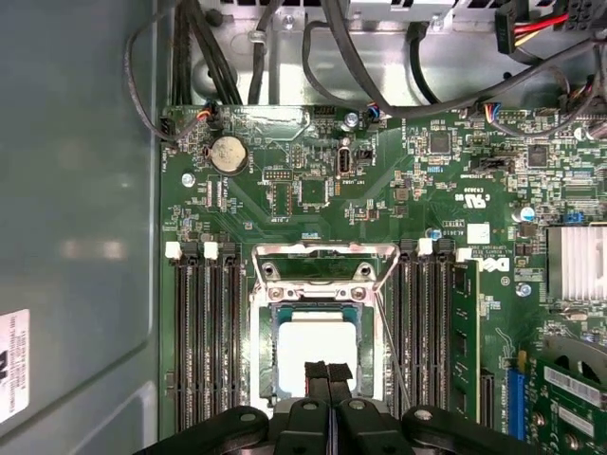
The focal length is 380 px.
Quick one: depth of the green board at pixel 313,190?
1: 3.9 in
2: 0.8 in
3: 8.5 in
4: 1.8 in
3
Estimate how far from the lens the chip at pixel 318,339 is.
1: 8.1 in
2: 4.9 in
1
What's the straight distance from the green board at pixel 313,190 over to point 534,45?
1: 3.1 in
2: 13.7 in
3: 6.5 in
3
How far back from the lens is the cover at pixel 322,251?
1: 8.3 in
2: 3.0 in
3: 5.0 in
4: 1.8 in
1
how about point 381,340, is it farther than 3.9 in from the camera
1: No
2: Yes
2
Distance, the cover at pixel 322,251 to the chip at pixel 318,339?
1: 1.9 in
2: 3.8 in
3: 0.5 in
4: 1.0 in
1
